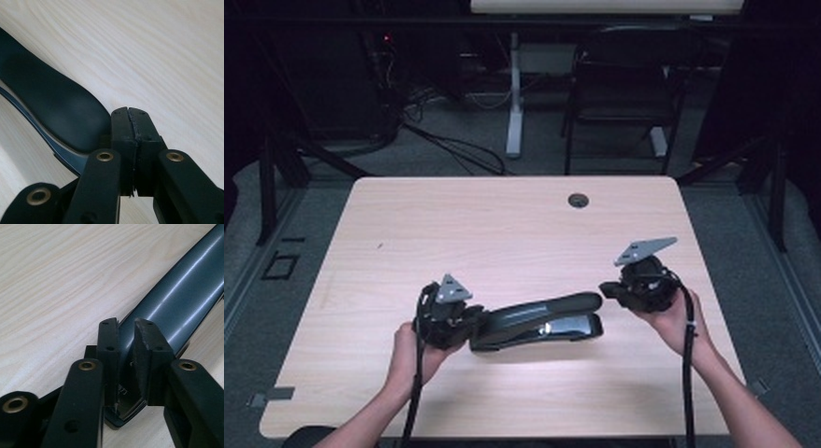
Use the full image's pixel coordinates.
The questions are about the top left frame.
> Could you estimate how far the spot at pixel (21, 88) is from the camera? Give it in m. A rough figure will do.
0.17 m.
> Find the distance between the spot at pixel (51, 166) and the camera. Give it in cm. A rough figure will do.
20 cm.
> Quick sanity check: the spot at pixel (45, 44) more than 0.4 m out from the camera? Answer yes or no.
No.
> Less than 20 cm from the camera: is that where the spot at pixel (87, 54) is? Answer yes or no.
No.
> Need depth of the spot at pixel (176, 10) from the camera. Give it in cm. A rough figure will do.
29 cm.
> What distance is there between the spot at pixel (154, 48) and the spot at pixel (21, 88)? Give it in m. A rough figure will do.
0.17 m.
